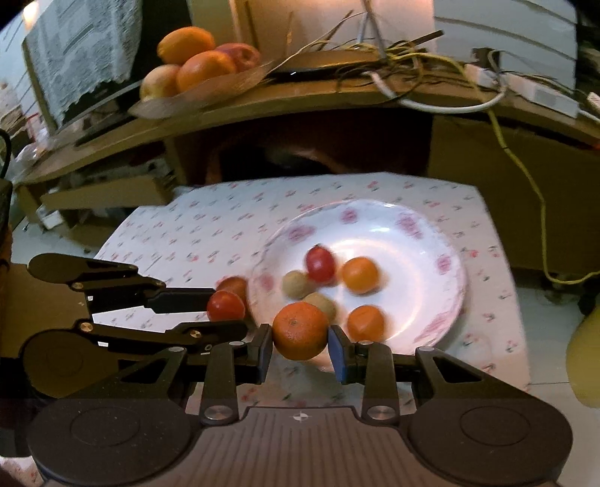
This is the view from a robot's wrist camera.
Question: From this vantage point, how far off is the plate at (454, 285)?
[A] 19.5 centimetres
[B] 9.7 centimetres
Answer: A

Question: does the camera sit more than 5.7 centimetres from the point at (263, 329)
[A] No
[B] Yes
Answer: B

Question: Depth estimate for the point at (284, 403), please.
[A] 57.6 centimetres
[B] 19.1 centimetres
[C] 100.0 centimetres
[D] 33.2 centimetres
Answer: B

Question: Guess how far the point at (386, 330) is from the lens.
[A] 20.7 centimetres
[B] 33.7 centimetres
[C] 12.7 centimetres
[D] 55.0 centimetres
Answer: A

